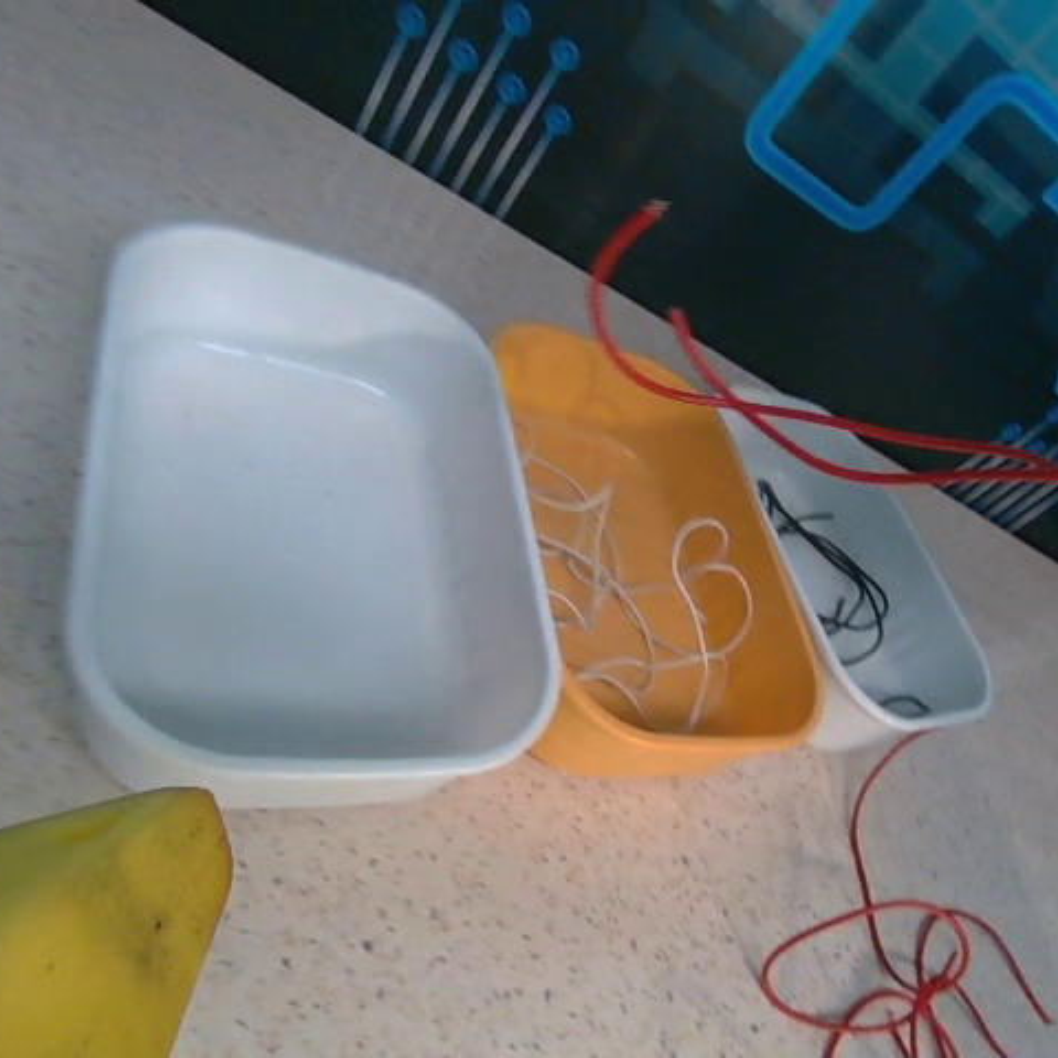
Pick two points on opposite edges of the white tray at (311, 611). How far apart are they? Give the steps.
Physical span ≈ 16.1 cm
Edges: (80, 500), (533, 550)
Apparent span = √((533 - 80)² + (550 - 500)²) = 456 px
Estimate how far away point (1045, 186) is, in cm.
63.5
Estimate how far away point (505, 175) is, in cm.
61.9
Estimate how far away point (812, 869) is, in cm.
44.6
